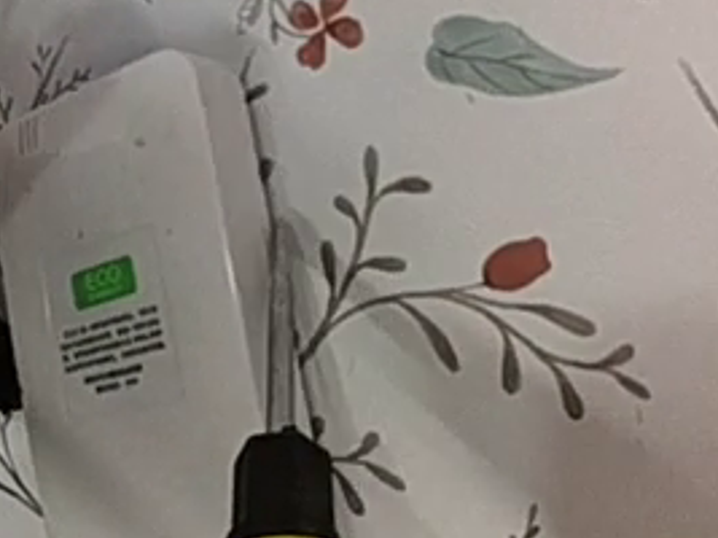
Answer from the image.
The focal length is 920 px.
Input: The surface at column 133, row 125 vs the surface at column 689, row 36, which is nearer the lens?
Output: surface at column 689, row 36
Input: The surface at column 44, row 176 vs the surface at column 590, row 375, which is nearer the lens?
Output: surface at column 590, row 375
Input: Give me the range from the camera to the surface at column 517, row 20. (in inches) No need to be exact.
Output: 6
